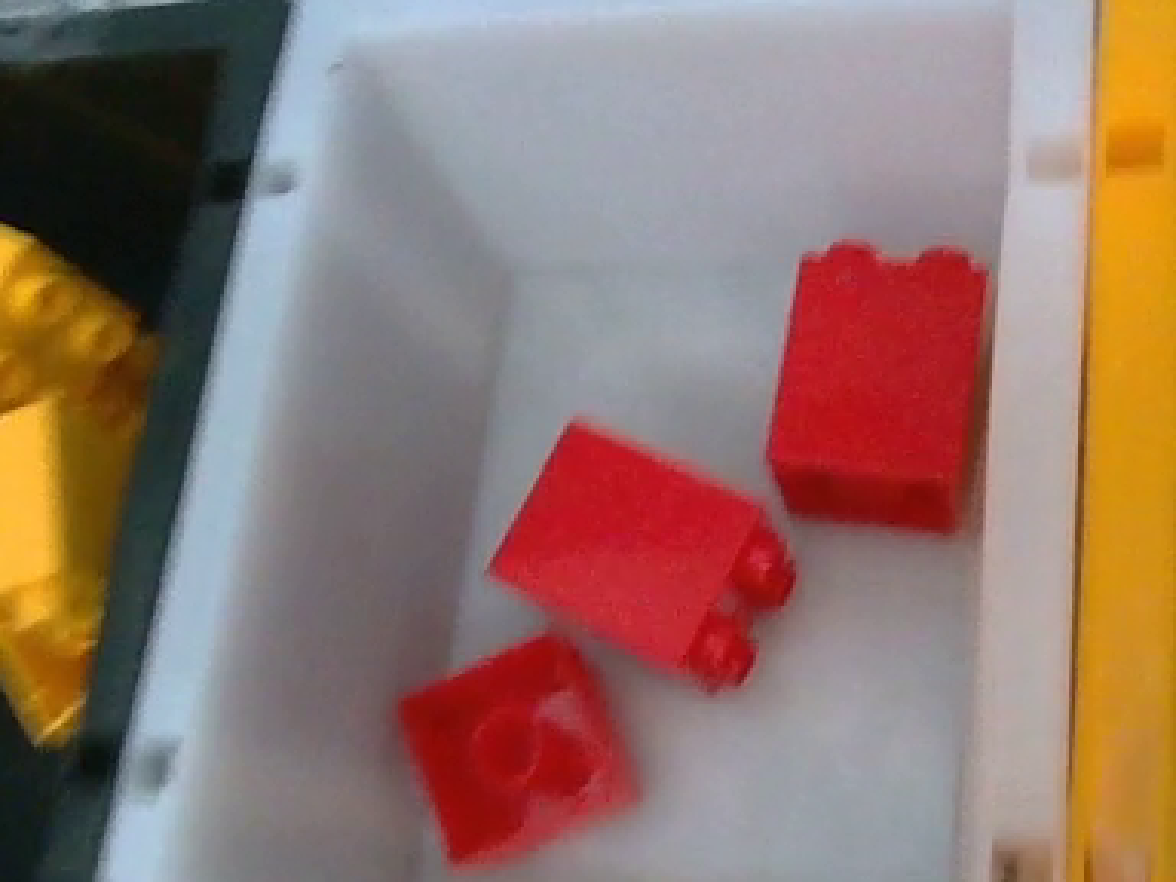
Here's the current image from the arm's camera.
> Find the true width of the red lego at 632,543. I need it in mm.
30
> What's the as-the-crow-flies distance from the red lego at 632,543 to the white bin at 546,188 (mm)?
67
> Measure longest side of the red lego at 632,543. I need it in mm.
43
